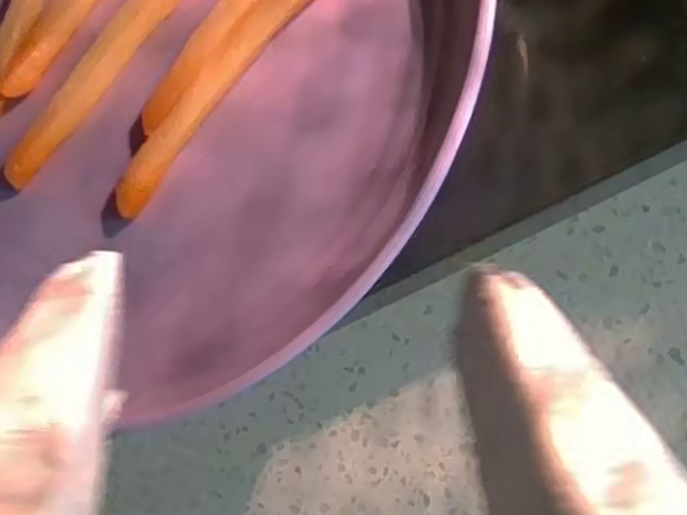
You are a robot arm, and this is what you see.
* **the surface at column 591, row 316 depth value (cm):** 25
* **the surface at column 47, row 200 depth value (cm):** 23
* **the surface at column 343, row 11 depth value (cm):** 21
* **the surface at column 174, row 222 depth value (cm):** 22
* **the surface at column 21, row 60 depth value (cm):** 23
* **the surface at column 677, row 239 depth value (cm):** 25
